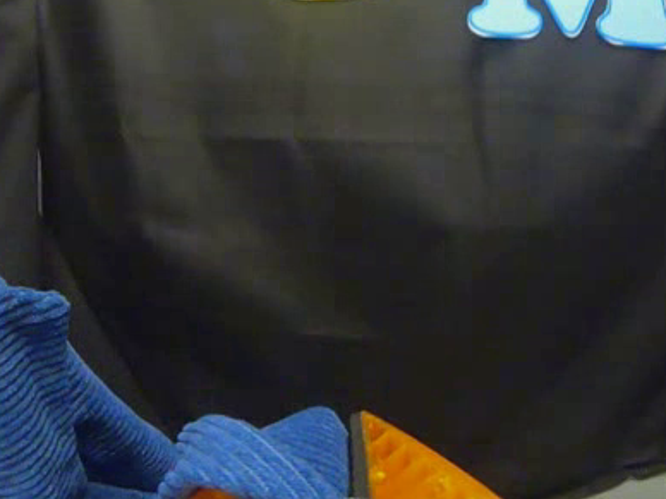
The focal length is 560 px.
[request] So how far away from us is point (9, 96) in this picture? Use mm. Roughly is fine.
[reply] 917
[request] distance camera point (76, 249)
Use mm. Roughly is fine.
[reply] 1111
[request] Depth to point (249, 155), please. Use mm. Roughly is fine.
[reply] 929
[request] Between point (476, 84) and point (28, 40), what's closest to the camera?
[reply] point (476, 84)
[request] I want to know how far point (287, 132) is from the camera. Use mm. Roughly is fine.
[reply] 897
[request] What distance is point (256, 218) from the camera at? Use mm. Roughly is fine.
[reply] 957
